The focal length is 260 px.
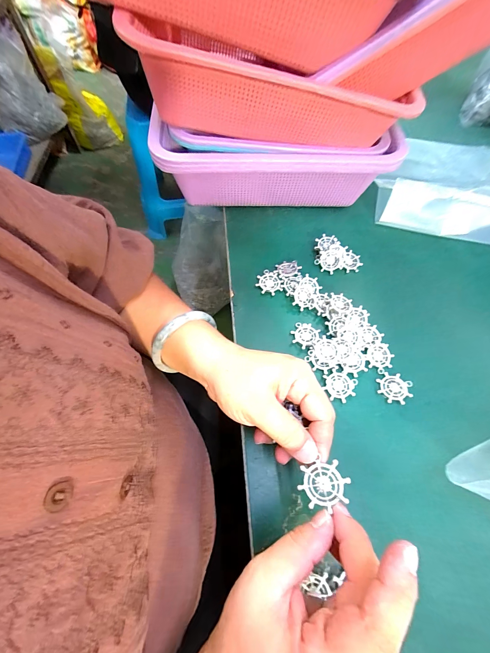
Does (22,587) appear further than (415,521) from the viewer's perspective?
No

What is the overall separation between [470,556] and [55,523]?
0.300m

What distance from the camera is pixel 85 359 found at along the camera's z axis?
162 millimetres

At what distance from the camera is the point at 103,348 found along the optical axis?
18.3 centimetres

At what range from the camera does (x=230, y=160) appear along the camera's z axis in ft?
0.952

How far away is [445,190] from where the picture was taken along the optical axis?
1.134 feet

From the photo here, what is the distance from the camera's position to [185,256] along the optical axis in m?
1.072

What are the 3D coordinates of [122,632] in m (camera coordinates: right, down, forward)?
(-0.064, 0.160, 0.137)

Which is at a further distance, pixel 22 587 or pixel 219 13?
pixel 219 13

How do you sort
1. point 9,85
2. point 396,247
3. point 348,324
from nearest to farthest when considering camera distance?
1. point 348,324
2. point 396,247
3. point 9,85

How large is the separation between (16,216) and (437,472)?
37.4cm

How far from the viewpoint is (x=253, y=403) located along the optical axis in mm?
181

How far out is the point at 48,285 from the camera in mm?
166

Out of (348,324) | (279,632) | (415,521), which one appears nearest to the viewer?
(279,632)

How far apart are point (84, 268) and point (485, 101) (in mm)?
763

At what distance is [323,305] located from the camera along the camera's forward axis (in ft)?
1.008

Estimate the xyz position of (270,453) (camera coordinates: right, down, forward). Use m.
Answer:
(0.024, 0.118, 0.245)

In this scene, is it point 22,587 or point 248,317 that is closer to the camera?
point 22,587

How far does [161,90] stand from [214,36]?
2.60 inches

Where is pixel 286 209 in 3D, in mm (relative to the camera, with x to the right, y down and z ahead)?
(61, -171, 386)

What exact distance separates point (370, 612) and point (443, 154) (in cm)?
64.9

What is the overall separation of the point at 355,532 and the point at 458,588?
13.4cm

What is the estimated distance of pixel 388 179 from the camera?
0.439m
